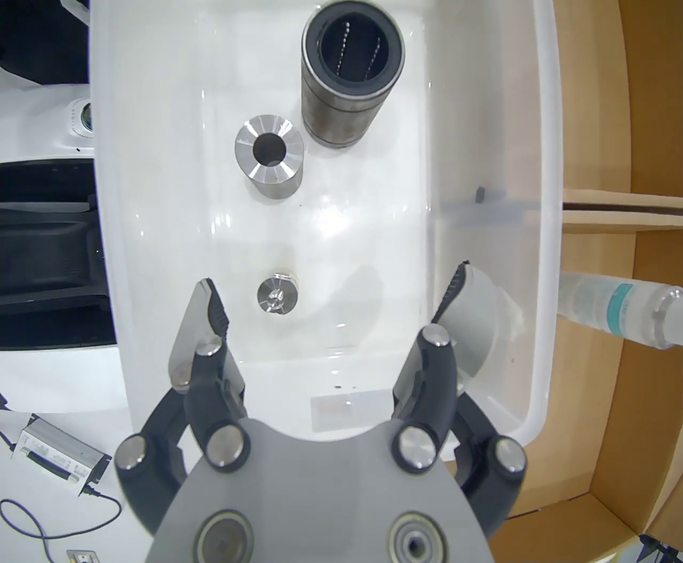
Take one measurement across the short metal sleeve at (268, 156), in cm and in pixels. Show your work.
Actual size ~ 3.7 cm
Edge pixels: (236, 156), (303, 156)
Apparent size = 303 - 236 = 67 px
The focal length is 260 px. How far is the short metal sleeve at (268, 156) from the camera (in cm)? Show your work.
Distance = focal length * actual size / apparent size = 260 * 3.7 / 67 = 14.4 cm
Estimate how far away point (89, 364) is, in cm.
40.9
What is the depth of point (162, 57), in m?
0.148
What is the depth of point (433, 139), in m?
0.192
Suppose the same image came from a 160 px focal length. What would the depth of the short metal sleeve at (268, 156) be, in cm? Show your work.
Distance = focal length * actual size / apparent size = 160 * 3.7 / 67 = 8.8 cm
